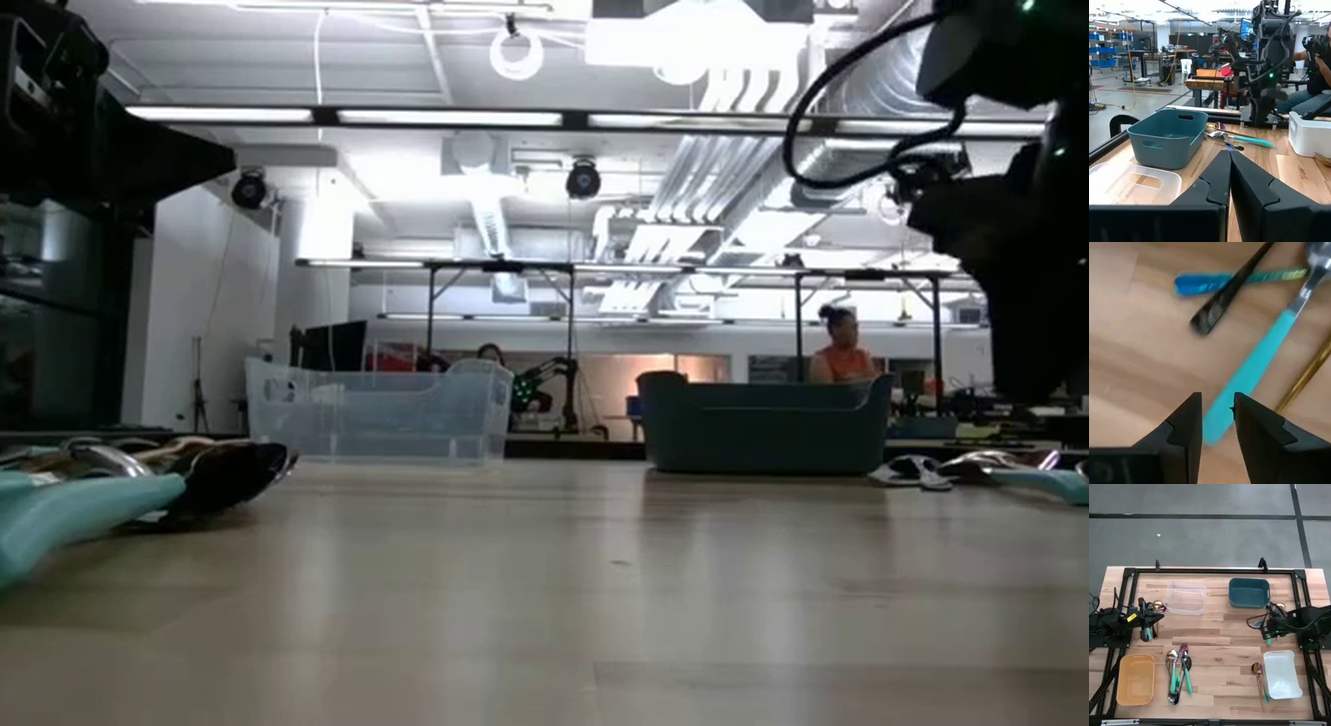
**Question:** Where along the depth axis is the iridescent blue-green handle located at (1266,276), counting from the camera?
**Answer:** 154 millimetres.

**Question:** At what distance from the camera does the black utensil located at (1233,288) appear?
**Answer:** 156 millimetres.

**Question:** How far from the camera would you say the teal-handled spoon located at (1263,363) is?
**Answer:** 154 millimetres.

